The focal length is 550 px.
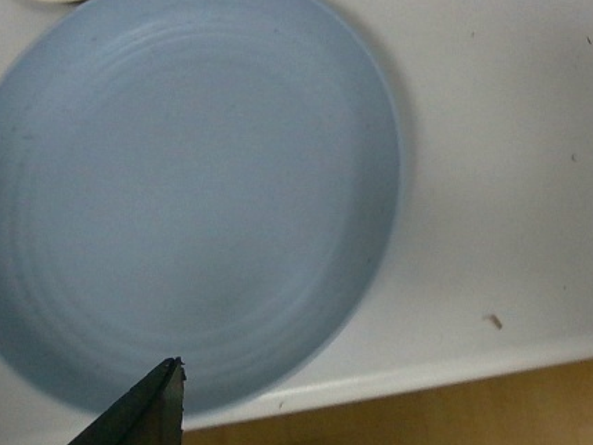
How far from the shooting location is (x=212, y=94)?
0.983 ft

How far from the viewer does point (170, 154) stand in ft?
0.965

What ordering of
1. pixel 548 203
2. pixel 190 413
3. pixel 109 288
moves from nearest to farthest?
pixel 190 413
pixel 548 203
pixel 109 288

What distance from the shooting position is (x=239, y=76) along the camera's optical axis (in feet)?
0.980

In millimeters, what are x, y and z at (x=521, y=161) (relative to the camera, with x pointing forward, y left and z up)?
(258, -109, 30)

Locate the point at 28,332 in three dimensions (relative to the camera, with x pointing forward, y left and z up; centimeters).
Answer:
(27.1, 12.8, -5.3)

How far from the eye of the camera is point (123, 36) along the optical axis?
0.312 meters

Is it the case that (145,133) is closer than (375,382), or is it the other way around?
(375,382)

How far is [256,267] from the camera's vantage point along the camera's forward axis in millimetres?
264

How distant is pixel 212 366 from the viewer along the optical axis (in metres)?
0.253

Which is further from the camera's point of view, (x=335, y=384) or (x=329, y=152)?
(x=329, y=152)

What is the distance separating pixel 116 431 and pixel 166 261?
0.200m

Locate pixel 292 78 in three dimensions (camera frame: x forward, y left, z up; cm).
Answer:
(29.0, 0.2, 7.5)

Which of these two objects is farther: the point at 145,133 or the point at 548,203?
the point at 145,133

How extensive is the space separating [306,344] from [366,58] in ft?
0.442

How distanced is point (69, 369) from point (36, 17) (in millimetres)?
224

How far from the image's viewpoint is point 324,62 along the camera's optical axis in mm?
282

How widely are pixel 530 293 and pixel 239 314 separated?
5.23 inches

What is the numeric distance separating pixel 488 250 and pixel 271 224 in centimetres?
10.3

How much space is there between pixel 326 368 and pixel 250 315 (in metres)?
0.043

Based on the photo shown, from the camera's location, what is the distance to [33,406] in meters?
0.273

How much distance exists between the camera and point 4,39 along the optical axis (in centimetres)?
35.5

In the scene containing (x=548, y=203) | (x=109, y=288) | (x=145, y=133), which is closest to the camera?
(x=548, y=203)
